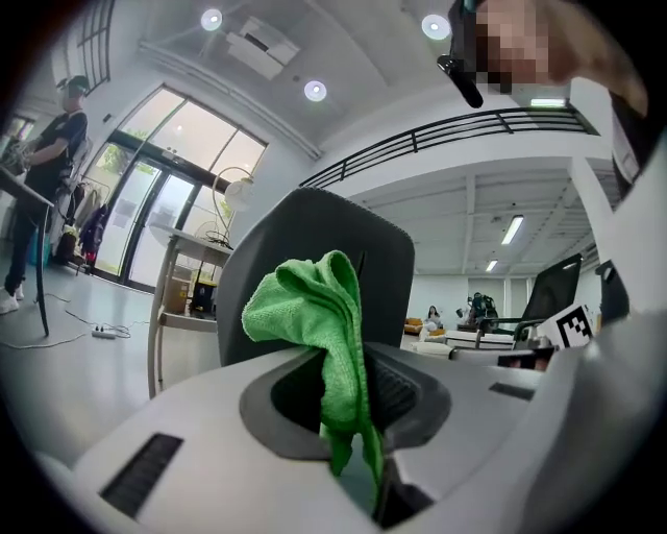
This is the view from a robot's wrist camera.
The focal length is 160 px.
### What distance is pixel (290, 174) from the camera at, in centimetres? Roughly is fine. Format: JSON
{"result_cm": 390}

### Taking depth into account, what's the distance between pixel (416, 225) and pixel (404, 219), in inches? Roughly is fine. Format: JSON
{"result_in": 15}

